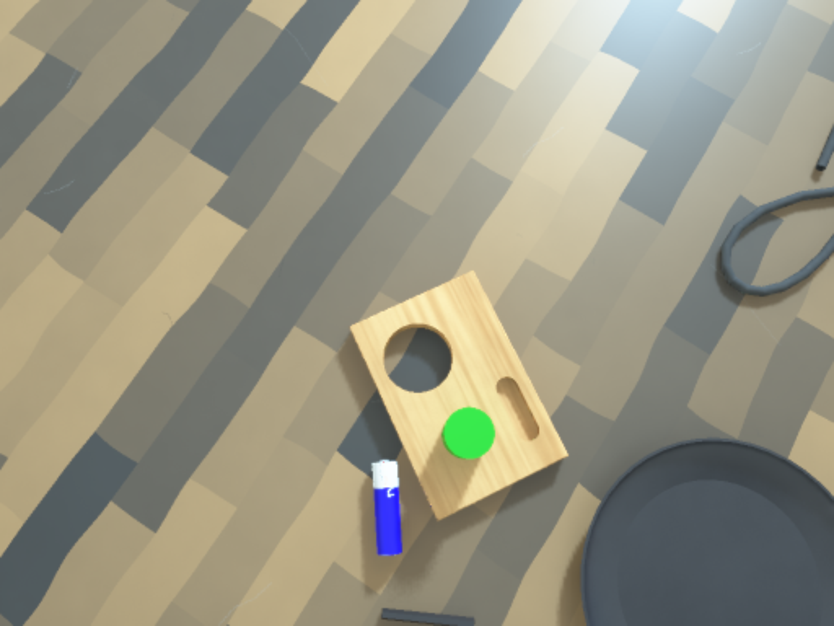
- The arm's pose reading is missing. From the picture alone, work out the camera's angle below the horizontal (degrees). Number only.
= 76
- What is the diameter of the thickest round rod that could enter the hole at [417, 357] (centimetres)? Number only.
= 4.2
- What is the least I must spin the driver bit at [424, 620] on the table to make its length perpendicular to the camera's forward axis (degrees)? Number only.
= 6
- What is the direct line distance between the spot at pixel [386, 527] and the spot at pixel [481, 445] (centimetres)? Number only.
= 7.3
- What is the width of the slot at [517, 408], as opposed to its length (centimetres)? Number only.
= 1.3
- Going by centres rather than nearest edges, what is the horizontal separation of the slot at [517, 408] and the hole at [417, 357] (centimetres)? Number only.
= 6.6
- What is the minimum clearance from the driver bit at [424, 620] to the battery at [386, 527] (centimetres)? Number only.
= 2.9
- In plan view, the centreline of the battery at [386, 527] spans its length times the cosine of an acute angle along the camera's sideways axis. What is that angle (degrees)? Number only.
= 86
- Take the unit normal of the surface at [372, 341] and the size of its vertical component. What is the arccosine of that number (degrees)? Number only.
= 0
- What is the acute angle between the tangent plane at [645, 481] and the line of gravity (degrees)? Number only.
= 68
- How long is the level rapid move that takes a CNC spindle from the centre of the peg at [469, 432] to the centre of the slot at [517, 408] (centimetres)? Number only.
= 3.5
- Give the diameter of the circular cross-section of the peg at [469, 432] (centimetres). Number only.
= 2.7
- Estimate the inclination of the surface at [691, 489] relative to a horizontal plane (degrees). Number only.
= 1
